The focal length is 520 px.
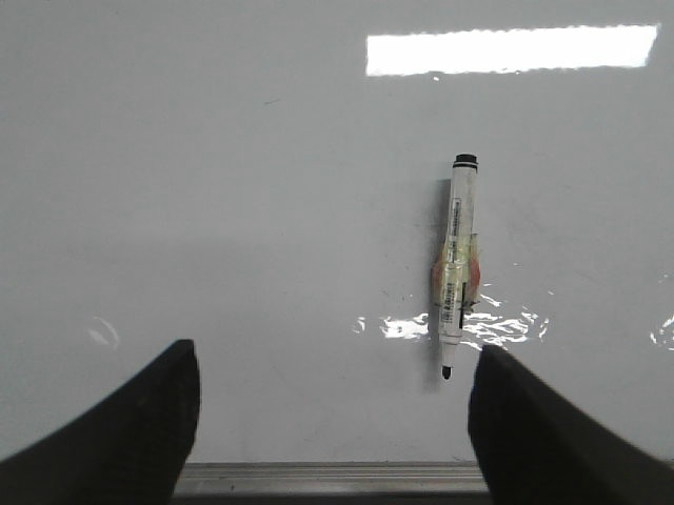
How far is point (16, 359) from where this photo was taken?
1.078 feet

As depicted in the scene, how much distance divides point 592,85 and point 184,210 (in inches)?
11.16

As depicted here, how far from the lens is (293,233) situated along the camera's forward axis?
0.34m

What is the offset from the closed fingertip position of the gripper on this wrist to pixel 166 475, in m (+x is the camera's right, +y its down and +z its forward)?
(-0.030, 0.011, -0.022)

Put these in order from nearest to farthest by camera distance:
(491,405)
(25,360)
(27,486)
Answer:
(27,486)
(491,405)
(25,360)

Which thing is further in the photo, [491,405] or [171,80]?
[171,80]

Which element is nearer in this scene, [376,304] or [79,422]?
[79,422]

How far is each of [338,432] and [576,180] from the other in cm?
22.5

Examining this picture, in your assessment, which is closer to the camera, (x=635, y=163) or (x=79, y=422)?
(x=79, y=422)

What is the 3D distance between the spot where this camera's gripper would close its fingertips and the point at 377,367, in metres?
0.22

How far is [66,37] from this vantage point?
0.35 meters

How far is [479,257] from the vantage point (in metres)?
0.34

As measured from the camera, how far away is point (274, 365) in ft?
1.08

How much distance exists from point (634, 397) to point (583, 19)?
25.1 cm

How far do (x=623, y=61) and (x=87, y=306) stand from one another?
387mm

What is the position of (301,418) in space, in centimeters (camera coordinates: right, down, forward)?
(-2.3, 11.8, 32.8)

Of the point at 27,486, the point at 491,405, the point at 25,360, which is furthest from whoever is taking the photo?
the point at 25,360

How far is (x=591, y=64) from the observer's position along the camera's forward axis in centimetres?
35.2

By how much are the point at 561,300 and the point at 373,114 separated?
0.567 feet

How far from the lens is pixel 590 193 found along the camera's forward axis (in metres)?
0.34

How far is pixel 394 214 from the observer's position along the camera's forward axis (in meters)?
0.34

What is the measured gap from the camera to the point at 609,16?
356 millimetres

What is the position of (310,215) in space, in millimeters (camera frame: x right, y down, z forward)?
(-18, -11, 341)

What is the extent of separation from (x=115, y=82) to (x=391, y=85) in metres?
0.18

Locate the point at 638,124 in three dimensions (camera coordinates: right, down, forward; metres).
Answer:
(0.200, -0.071, 0.348)

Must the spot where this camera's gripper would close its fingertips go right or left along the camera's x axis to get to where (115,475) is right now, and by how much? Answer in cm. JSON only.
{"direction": "left", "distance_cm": 3.0}

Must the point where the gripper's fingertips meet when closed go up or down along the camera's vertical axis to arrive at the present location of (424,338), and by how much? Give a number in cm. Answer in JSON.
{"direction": "down", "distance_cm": 3.6}
